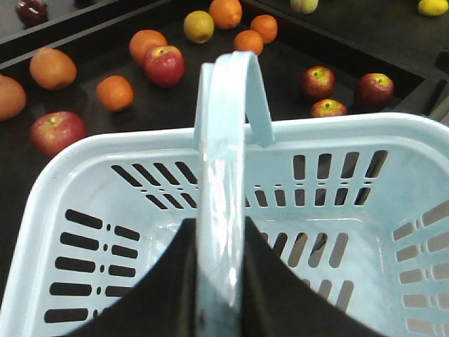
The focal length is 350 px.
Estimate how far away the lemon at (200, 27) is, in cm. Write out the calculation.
Actual span ≈ 8.2 cm
Edges: (183, 27), (214, 27)
Span in pixels = 214 − 183 = 31 px
Depth = focal length × actual span / span in pixels = 350 × 8.2 / 31 = 92.6 cm
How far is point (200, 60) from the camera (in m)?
0.896
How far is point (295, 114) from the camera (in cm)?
74.8
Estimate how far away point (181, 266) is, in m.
0.084
